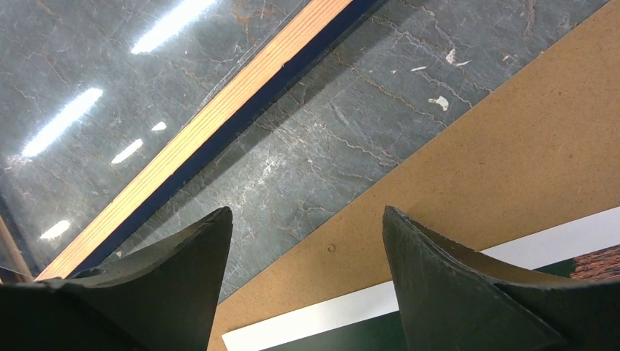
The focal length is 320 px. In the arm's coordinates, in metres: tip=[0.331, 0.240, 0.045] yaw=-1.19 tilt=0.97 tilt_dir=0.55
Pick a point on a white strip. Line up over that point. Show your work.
White strip: at (584, 235)
Where the gripper would land: (321, 210)
Error right in the picture ~ 0.127 m
Error up in the picture ~ -0.011 m
Picture right, in the arm's axes = (cos(yaw), sin(yaw)) = (cos(-1.19), sin(-1.19)) = (0.372, -0.928)
Picture up, in the arm's axes = (-sin(yaw), cos(yaw)) = (0.928, 0.372)
Move = error right * picture right + error up * picture up = 0.127 * (0.372, -0.928) + (-0.011) * (0.928, 0.372) = (0.037, -0.122) m
New position = tip + move = (0.331, 0.240) + (0.037, -0.122) = (0.368, 0.118) m
Length of the move = sqrt(0.037**2 + (-0.122)**2) = 0.127 m
Already lined up (within 0.02 m)? 0.127 >= 0.02, so no
